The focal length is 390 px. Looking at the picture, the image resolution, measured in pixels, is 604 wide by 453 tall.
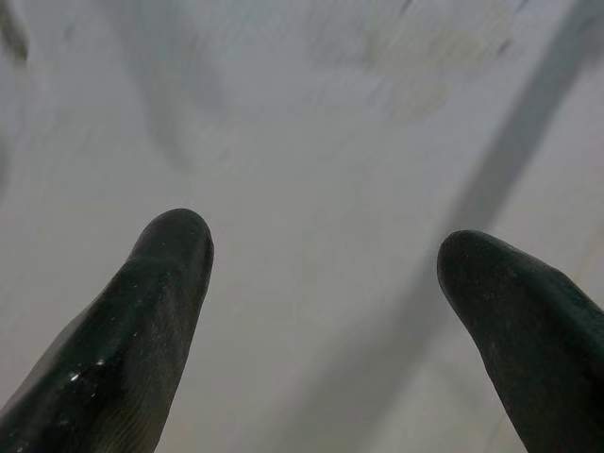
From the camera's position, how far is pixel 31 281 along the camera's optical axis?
0.194 meters

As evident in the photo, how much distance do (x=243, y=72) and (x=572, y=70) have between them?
0.211m

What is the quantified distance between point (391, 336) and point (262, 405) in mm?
123

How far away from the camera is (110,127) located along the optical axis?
169mm

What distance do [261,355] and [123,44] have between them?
218mm

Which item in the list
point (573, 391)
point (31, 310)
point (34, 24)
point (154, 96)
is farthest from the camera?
point (31, 310)

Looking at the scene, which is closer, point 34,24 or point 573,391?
point 573,391

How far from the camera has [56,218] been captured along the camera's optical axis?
0.595 feet

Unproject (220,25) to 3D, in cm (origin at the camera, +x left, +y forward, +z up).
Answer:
(3.5, 16.2, 8.6)

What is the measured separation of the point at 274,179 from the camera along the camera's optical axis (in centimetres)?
21.1

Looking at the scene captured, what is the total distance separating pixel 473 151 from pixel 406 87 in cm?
7.4

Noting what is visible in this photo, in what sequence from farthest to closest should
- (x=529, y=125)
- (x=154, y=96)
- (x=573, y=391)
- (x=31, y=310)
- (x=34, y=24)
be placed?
(x=529, y=125)
(x=31, y=310)
(x=154, y=96)
(x=34, y=24)
(x=573, y=391)

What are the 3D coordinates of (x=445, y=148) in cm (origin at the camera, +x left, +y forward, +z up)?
(-8.9, 24.0, 5.0)

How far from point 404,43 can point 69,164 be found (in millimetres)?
171

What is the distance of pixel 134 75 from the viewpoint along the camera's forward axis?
0.161m

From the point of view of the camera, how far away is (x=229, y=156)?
7.66 inches

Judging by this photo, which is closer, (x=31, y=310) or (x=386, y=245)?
(x=31, y=310)

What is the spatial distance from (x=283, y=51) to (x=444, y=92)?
3.88 inches

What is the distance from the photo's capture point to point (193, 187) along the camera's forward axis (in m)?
0.197

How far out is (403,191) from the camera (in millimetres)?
248

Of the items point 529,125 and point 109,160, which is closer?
point 109,160

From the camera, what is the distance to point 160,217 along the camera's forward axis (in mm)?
95

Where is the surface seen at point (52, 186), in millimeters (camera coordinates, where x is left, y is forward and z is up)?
(114, 174, 19)
